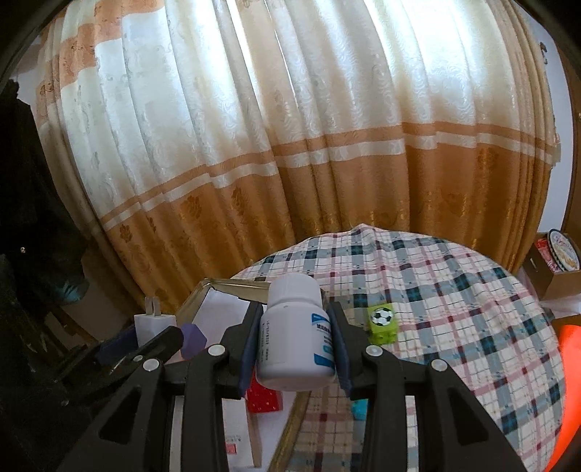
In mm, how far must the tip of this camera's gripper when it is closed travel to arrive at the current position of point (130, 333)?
139

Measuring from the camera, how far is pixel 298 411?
166 mm

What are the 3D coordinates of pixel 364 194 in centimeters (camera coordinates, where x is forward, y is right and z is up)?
(52.0, 17.5, 13.8)

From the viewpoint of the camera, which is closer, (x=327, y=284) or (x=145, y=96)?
(x=327, y=284)

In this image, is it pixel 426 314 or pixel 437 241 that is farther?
pixel 437 241

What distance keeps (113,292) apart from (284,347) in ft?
4.544

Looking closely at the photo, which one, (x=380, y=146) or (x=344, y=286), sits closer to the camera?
(x=344, y=286)

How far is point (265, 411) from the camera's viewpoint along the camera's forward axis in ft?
0.579

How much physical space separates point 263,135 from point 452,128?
0.507 meters

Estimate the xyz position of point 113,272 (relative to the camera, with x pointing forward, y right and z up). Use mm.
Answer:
(913, -972, -118)

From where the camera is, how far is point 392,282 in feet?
0.996

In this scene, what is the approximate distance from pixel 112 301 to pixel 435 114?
1.737 metres

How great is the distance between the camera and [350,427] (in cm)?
16.5

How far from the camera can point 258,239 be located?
26.84 inches

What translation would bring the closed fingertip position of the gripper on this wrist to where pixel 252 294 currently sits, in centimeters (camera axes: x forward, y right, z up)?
(19.3, -6.1, -2.9)

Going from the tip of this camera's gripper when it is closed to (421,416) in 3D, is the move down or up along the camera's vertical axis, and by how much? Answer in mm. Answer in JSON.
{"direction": "down", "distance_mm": 22}

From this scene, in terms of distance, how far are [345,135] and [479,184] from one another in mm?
475

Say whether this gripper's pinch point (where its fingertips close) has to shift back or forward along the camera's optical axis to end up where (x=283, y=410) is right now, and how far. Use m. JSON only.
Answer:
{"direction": "forward", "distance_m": 0.059}

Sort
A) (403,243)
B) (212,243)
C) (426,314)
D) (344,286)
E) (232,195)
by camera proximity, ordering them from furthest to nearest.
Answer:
(212,243) → (232,195) → (403,243) → (344,286) → (426,314)

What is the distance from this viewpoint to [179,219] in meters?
0.641

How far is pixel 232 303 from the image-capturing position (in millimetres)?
327

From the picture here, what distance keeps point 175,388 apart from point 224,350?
0.026 m

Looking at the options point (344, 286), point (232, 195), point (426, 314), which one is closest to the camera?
point (426, 314)

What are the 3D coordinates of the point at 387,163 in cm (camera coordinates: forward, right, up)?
(44.9, 21.6, 19.7)

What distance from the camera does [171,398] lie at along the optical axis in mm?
62

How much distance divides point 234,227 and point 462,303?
0.567m

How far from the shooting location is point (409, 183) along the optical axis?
0.512 meters
